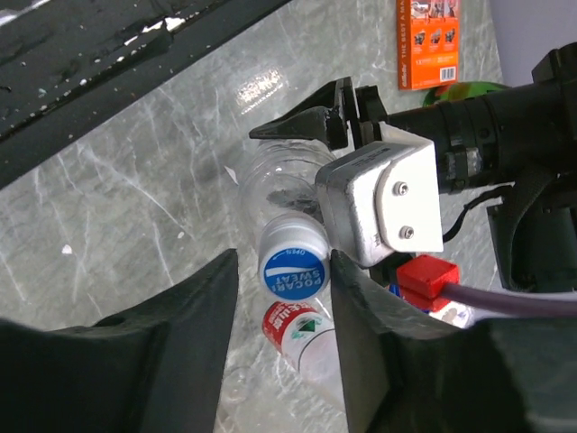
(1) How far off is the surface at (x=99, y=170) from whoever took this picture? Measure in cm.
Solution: 33.1 centimeters.
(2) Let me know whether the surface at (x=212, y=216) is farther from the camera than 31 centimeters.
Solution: yes
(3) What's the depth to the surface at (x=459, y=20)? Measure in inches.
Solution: Depth: 19.5 inches.
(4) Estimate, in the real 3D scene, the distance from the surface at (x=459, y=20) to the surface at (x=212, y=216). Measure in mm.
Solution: About 438 millimeters apart.
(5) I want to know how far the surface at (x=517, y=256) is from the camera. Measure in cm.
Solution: Close to 19.2 centimeters.
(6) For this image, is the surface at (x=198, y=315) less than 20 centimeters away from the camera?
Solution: yes
